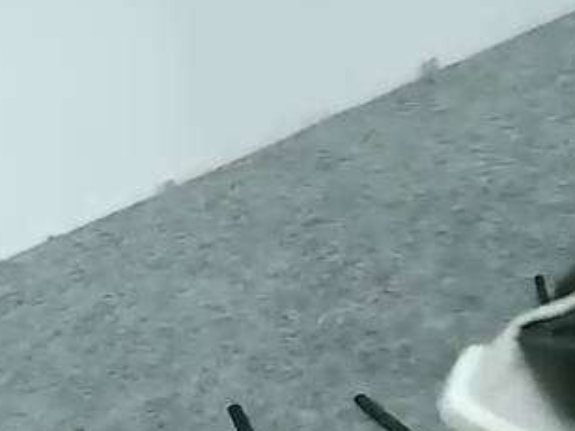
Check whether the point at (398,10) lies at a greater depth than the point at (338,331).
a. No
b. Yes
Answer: b
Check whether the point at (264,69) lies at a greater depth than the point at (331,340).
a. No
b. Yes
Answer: b
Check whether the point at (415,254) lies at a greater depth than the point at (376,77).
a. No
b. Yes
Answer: a
